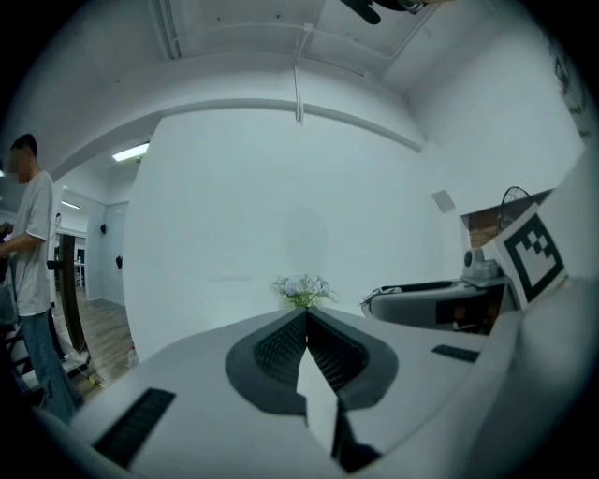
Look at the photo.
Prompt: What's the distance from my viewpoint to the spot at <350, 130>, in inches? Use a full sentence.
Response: Along the camera's viewing axis, the spot at <350, 130> is 35 in out.

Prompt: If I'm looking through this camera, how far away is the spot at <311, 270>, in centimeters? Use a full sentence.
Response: The distance from the camera to the spot at <311, 270> is 67 cm.

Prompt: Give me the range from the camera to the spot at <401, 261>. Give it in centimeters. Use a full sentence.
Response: Seen from the camera, the spot at <401, 261> lies at a depth of 80 cm.

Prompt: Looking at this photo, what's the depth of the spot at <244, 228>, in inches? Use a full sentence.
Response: From where the picture was taken, the spot at <244, 228> is about 25 in away.

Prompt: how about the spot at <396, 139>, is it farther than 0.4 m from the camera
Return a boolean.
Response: True

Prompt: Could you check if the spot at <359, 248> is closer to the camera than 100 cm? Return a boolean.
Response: True

